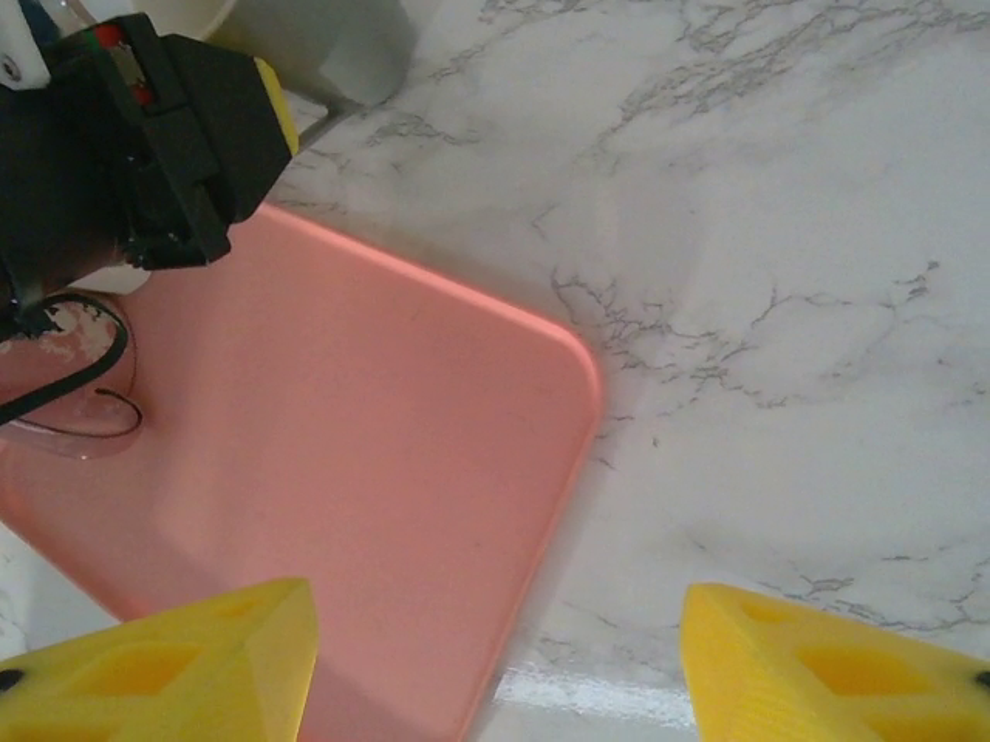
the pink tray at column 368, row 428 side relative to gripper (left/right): left
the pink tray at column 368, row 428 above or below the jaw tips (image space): above
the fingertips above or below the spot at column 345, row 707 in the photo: above
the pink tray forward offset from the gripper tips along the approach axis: 202mm
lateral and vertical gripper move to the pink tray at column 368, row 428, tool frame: left by 67mm, down by 83mm
